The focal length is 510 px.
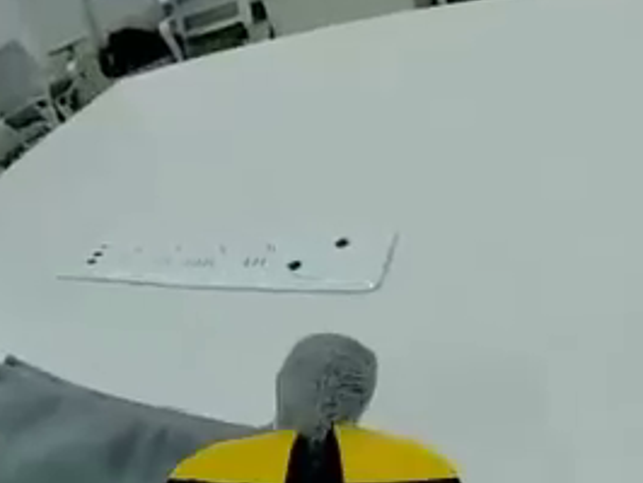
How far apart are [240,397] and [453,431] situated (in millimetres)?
111

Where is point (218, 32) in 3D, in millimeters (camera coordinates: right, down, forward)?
(-557, -1137, 2586)

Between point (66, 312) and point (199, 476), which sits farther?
point (66, 312)

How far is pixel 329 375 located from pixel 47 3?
4468 mm

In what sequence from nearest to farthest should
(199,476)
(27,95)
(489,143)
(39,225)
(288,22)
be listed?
1. (199,476)
2. (489,143)
3. (39,225)
4. (288,22)
5. (27,95)

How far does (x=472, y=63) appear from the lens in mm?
511

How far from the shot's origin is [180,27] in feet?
8.307

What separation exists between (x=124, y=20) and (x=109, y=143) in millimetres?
2283

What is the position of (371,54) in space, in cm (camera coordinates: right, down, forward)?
(6.6, -24.4, 63.5)

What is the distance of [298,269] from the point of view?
1.073 feet

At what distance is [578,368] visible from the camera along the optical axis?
0.679 ft

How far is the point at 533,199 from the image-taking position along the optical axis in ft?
1.017

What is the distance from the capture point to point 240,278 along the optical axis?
0.338 meters

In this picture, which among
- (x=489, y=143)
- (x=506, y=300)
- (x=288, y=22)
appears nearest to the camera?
(x=506, y=300)

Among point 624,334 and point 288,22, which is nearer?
point 624,334

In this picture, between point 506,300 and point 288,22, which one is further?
point 288,22

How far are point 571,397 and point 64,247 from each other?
451 millimetres

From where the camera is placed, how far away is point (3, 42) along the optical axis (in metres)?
3.396

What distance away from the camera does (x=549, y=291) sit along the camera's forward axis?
24.8 cm

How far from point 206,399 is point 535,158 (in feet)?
0.890

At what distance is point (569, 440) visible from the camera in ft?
0.598

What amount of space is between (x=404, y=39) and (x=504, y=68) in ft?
0.672

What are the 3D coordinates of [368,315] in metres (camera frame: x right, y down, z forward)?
(0.026, 0.040, 0.277)
